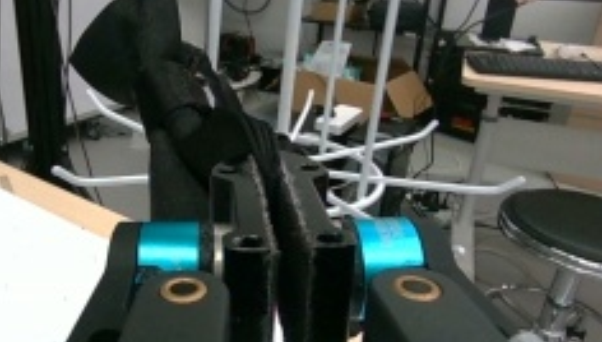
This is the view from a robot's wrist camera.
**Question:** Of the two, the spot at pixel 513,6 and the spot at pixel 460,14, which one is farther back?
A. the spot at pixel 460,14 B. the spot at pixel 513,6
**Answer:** A

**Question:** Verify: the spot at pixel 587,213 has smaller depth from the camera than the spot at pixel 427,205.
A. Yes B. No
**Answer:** A

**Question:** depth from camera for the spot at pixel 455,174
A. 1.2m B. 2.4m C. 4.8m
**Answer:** B

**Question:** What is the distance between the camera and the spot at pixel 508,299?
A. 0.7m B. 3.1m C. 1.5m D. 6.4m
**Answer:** C

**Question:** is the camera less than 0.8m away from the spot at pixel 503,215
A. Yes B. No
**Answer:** B

